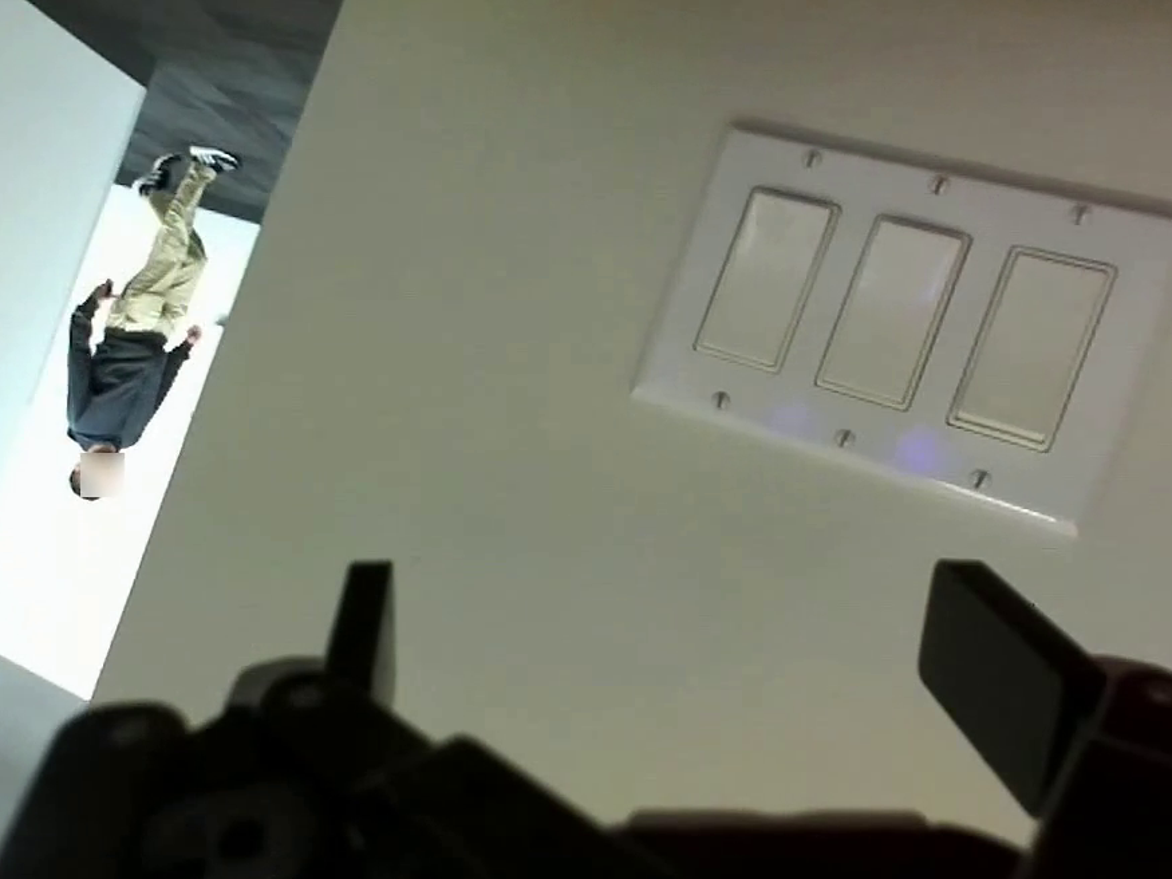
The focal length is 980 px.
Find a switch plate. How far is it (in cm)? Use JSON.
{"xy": [958, 336], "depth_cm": 35.0}
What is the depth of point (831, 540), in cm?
36.1
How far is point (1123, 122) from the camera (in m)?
0.343
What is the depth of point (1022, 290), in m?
0.346
